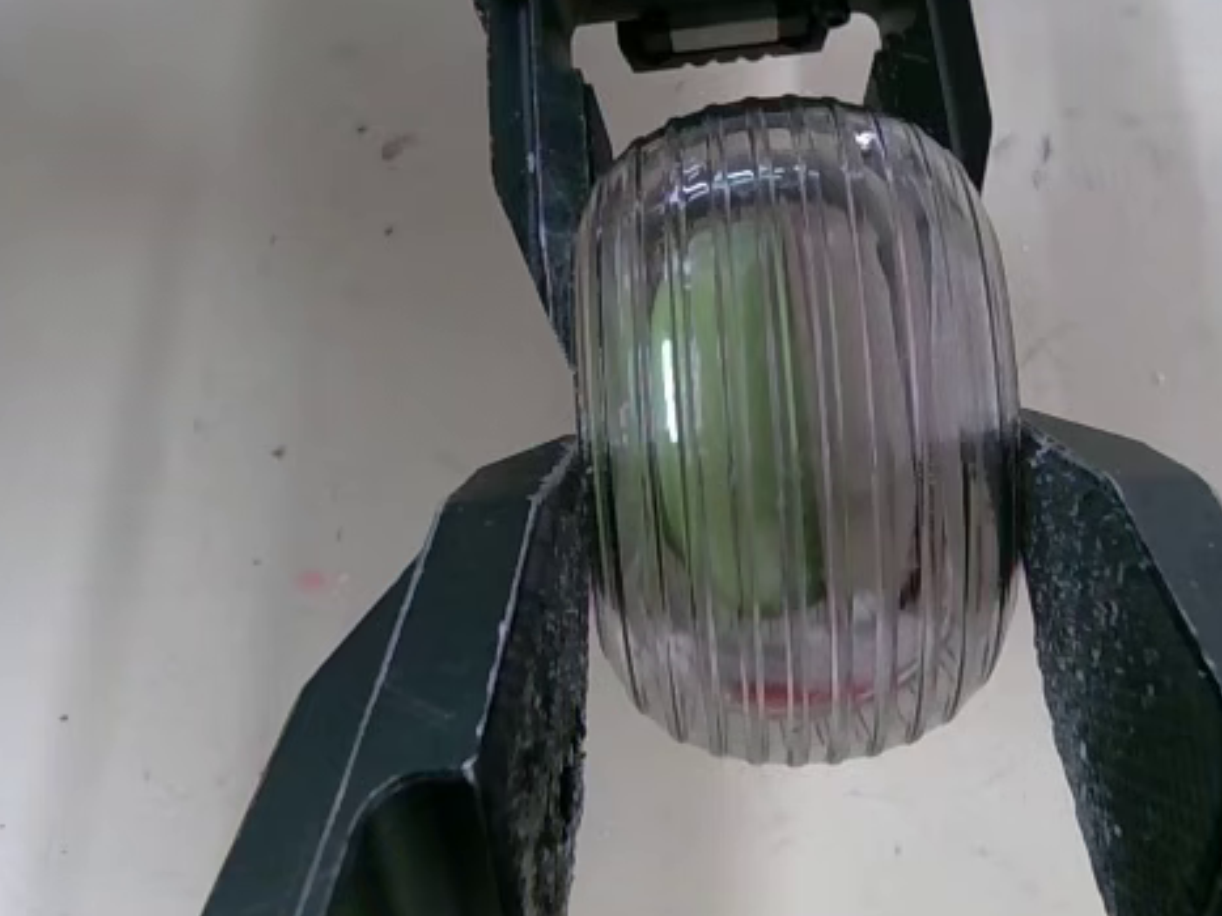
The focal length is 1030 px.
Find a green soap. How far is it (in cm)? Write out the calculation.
Position in the image: (728, 414)
Opposite edges: (718, 225), (745, 611)
Size in the image = sqrt((745 - 718)^2 + (611 - 225)^2) = 387 px
True size: about 3.5 cm
Distance from the camera = focal length * true size / size in the image = 1030 * 3.5 / 387 = 9.3 cm
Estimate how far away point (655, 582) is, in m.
0.096
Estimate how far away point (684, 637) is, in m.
0.095
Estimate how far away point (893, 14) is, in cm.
15.6
